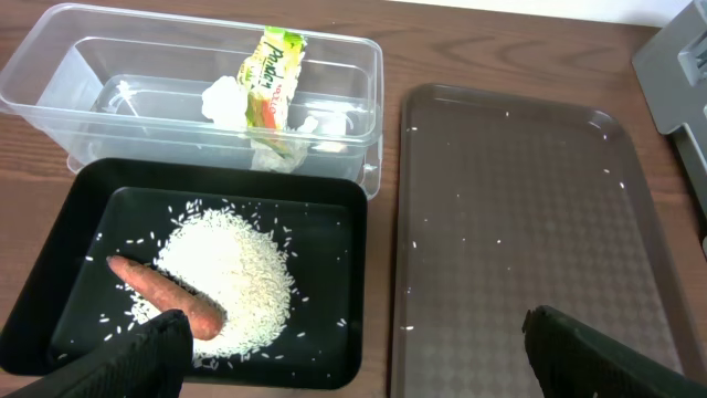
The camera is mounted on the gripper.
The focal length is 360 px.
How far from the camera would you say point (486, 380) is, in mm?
322
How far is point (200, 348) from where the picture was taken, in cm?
30.8
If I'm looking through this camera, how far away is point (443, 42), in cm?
53.3
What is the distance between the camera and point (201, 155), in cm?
34.2
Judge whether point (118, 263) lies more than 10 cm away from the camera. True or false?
True.
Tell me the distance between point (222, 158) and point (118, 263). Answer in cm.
13.2
